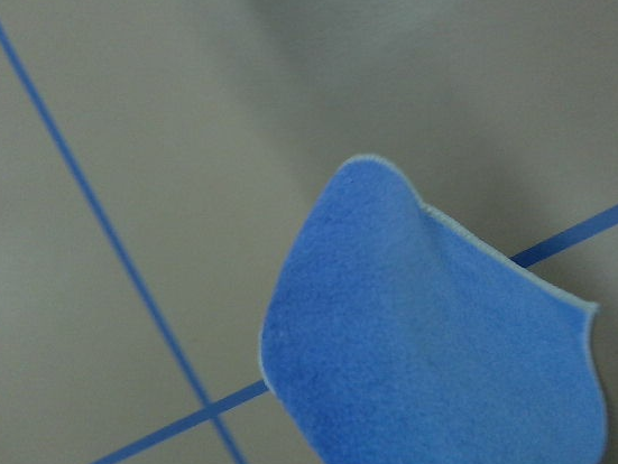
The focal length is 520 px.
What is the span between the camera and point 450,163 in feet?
1.084

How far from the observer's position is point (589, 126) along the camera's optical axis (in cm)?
29.9

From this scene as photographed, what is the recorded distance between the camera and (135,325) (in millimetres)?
443

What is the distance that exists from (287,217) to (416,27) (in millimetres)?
155

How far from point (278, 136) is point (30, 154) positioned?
23.8 cm

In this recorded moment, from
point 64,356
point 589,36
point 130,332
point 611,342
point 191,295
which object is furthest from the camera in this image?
point 64,356

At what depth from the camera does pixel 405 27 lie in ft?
1.068

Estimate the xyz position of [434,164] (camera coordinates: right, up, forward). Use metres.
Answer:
(0.081, 0.044, 0.334)

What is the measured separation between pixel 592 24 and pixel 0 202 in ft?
1.608

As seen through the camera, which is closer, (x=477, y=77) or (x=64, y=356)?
(x=477, y=77)

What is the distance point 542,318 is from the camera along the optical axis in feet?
1.030

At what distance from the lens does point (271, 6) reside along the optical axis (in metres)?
0.354

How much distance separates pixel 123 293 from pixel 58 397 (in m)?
0.137

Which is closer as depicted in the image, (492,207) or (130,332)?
(492,207)

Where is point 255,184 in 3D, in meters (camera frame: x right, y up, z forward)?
(-0.040, 0.035, 0.381)

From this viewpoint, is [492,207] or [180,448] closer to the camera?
[492,207]

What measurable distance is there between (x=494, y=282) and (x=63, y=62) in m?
0.375

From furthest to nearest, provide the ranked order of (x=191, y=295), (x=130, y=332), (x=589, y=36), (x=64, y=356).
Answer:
(x=64, y=356) → (x=130, y=332) → (x=191, y=295) → (x=589, y=36)

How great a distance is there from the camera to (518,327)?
309mm

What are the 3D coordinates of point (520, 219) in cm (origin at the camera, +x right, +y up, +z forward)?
(13.1, 0.8, 32.1)

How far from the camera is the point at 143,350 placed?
0.444m

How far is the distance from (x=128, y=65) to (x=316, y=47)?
15.7 centimetres

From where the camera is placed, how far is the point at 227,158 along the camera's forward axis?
1.266 feet
